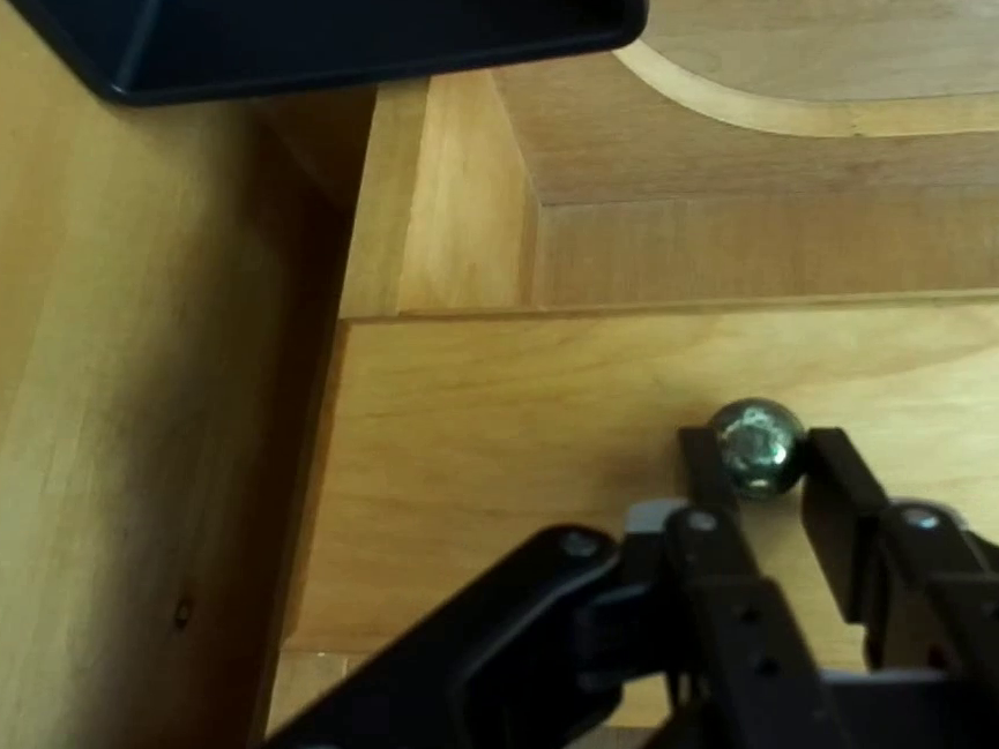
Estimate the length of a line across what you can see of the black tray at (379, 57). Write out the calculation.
Physical span ≈ 17.0 cm
Edges: (36, 33), (641, 33)
Span in the image = 641 - 36 = 605 px
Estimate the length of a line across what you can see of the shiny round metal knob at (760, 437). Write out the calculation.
Physical span ≈ 2.0 cm
Edges: (747, 400), (781, 493)
Span in the image = √((781 - 747)² + (493 - 400)²) = 99 px
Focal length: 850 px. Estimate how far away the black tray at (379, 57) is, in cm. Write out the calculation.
Depth = focal length × physical span / span in the image = 850 × 17.0 / 605 = 23.9 cm
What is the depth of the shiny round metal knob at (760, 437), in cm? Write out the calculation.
Depth = focal length × physical span / span in the image = 850 × 2.0 / 99 = 17.2 cm
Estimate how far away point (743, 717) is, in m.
0.079
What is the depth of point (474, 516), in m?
0.189
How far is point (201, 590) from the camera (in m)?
0.305
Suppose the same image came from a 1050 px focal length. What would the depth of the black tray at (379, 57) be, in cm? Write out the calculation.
Depth = focal length × physical span / span in the image = 1050 × 17.0 / 605 = 29.5 cm
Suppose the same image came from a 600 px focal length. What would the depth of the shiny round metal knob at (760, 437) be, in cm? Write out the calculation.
Depth = focal length × physical span / span in the image = 600 × 2.0 / 99 = 12.1 cm
